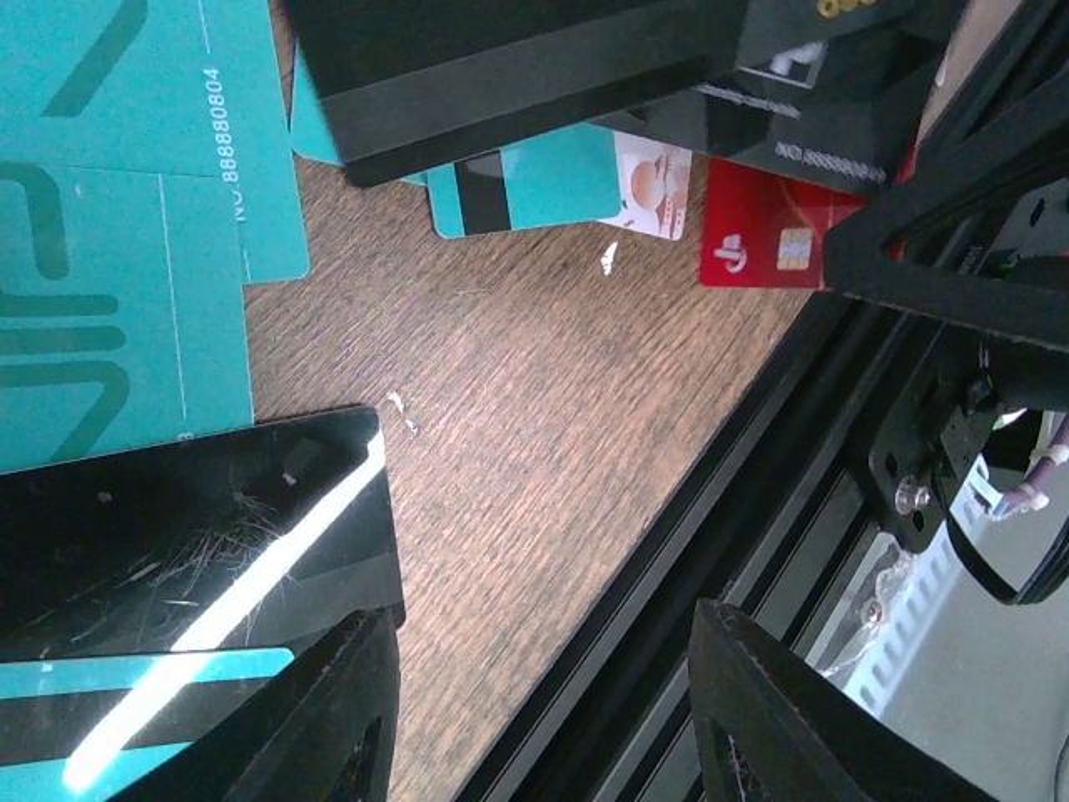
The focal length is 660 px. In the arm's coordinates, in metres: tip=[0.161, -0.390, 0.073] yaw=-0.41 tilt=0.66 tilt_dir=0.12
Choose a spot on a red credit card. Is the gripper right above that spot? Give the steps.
Red credit card: at (770, 221)
Going straight down, the gripper lands at: (388, 533)
Offset right in the picture: about 0.108 m
Offset up in the picture: about 0.075 m
Picture right, in the arm's axes = (cos(yaw), sin(yaw)) = (cos(-0.41), sin(-0.41)) = (0.917, -0.399)
Picture up, in the arm's axes = (-sin(yaw), cos(yaw)) = (0.399, 0.917)
Move = offset right * picture right + offset up * picture up = 0.108 * (0.917, -0.399) + 0.075 * (0.399, 0.917) = (0.129, 0.026) m
New position = tip + move = (0.161, -0.390) + (0.129, 0.026) = (0.290, -0.364) m
Distance to move = sqrt(0.129^2 + 0.026^2) = 0.132 m
Lined up (within 0.02 m)? 0.132 >= 0.02, so no
